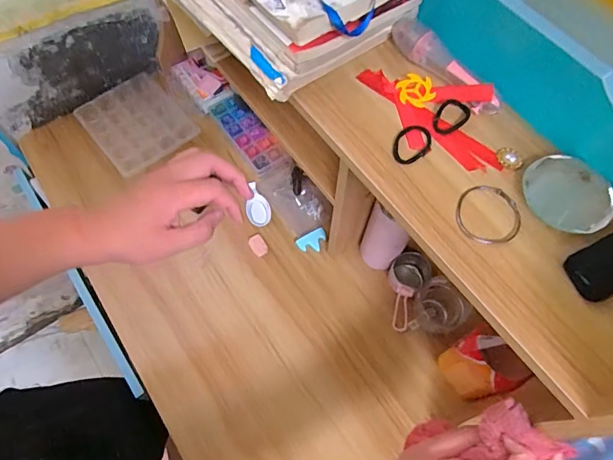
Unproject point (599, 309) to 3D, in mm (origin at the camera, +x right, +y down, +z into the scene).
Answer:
(236, 63, 349)

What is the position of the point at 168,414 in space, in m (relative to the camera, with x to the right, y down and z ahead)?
(-0.226, 0.301, 0.708)

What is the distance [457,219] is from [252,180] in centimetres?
50.5

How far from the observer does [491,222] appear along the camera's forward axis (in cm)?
38.1

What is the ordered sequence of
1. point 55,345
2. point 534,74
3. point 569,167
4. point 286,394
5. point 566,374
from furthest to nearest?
point 55,345
point 286,394
point 534,74
point 569,167
point 566,374

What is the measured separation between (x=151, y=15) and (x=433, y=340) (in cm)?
80.3

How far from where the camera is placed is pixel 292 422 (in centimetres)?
67.5

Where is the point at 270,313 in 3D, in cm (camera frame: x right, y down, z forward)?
(-6.3, 14.6, 75.6)

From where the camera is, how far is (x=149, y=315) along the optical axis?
76.3 cm

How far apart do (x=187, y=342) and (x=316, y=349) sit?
22.3 centimetres

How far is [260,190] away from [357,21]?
441mm

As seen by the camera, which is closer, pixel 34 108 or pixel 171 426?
pixel 171 426

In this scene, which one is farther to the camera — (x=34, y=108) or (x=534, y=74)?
(x=34, y=108)

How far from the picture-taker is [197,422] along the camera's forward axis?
2.284 ft

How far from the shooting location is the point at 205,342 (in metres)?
0.750

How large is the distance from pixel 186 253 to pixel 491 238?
21.57 inches

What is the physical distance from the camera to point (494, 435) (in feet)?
1.306

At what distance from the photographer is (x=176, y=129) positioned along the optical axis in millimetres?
883

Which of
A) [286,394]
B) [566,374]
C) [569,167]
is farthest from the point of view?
[286,394]

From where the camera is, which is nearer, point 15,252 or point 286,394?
point 15,252

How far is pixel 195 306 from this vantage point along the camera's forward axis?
0.767 meters

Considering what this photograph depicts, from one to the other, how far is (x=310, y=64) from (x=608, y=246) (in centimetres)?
30.7

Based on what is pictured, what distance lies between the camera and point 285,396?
0.698 m
